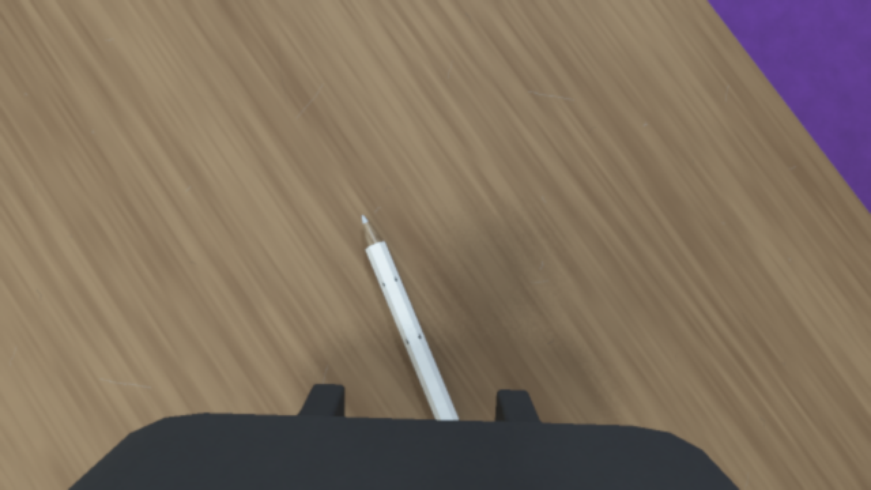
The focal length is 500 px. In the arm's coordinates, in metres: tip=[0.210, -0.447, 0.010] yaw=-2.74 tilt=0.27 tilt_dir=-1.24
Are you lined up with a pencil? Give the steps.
Pencil: at (408, 325)
Where the gripper would land: (418, 367)
Error right in the picture ≈ -0.005 m
Error up in the picture ≈ 0.017 m
Picture right, in the arm's axes = (cos(yaw), sin(yaw)) = (cos(-2.74), sin(-2.74)) = (-0.920, -0.391)
Picture up, in the arm's axes = (-sin(yaw), cos(yaw)) = (0.391, -0.920)
Move = error right × picture right + error up × picture up = -0.005 × (-0.920, -0.391) + 0.017 × (0.391, -0.920) = (0.011, -0.014) m
Goal = tip + move = (0.210, -0.447) + (0.011, -0.014) = (0.221, -0.461) m
Distance to move = √(0.011² + (-0.014)²) = 0.018 m
Lined up (within 0.02 m)? 0.018 < 0.02, so yes
